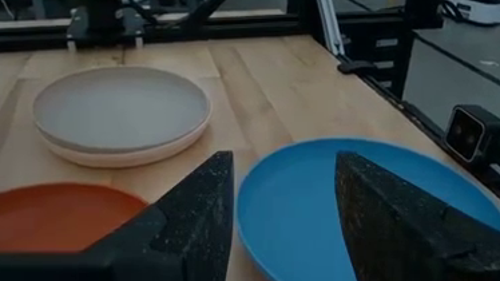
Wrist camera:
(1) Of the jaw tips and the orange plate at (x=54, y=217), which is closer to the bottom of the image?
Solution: The orange plate at (x=54, y=217) is closer to the bottom edge than the jaw tips.
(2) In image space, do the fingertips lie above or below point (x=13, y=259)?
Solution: In the frame, the fingertips are above point (x=13, y=259).
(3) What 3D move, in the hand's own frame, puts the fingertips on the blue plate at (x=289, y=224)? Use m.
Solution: Measured from the fingertips in gripper coordinates, the blue plate at (x=289, y=224) lies 0.019 m to the right, 0.152 m down and 0.189 m forward.
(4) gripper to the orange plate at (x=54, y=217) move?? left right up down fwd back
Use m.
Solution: 0.163 m to the left, 0.144 m down and 0.185 m forward in the hand's frame.
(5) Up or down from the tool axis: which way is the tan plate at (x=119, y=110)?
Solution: To aim directly at the tan plate at (x=119, y=110), the end effector must shift, in its own frame, down.
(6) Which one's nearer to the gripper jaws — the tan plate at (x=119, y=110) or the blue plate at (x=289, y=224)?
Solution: The blue plate is the nearer one.
